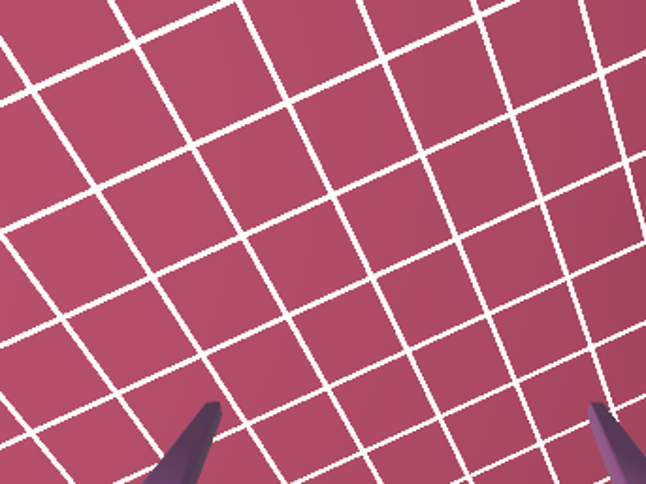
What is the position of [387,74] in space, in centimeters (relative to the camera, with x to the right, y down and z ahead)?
(2.2, -5.6, 20.9)

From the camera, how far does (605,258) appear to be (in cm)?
23.3

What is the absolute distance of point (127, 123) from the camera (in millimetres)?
212

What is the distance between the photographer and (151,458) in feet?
0.83

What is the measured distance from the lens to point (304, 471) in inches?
10.17

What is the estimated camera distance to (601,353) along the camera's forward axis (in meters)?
0.25

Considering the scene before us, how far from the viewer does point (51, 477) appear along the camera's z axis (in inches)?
9.98

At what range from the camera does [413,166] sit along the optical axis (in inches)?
8.64

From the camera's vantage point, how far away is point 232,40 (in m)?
0.20

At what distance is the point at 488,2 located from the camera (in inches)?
7.99
